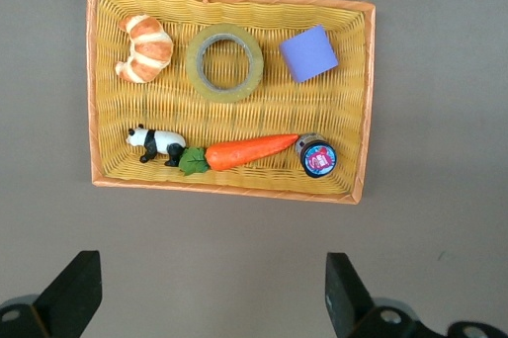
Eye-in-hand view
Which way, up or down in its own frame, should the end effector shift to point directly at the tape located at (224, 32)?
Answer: Up
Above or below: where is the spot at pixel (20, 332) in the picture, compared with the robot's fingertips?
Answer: Below
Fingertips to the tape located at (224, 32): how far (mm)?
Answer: Roughly 421 mm
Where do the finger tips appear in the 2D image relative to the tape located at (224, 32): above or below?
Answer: Below
